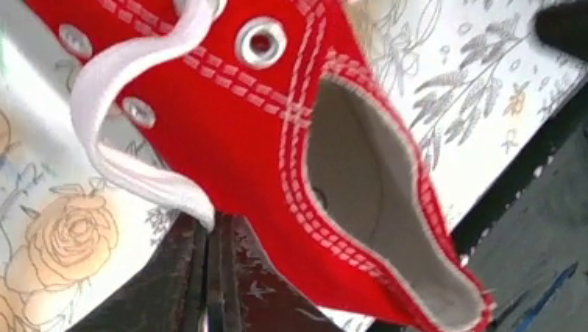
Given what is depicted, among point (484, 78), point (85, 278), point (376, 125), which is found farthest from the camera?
point (484, 78)

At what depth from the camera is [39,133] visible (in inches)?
6.87

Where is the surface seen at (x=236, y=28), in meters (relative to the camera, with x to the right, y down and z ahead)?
(-0.012, -0.027, 0.133)

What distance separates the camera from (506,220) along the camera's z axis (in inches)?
12.11

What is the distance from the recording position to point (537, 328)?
0.337m

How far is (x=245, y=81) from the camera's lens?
13.7 centimetres

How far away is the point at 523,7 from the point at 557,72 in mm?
40

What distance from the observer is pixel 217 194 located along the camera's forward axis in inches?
6.22

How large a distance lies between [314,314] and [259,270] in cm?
1.8

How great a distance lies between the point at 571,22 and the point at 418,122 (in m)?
0.097

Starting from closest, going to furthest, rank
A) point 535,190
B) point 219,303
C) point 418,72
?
point 219,303
point 418,72
point 535,190

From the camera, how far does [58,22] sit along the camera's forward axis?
5.24 inches

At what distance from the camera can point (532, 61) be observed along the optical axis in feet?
0.978

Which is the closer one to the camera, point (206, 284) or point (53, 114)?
point (206, 284)

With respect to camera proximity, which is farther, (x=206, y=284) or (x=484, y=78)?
(x=484, y=78)

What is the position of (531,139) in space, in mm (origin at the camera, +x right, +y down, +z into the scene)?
(105, -12, 311)

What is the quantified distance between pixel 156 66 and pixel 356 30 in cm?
11.6

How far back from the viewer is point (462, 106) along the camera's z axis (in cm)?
27.6

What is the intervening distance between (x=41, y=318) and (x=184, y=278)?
10.6 centimetres

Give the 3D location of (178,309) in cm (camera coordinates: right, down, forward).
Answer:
(-1.5, 1.9, 8.8)

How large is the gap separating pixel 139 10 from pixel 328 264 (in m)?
0.080

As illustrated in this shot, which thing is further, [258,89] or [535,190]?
[535,190]

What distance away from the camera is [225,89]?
137 mm
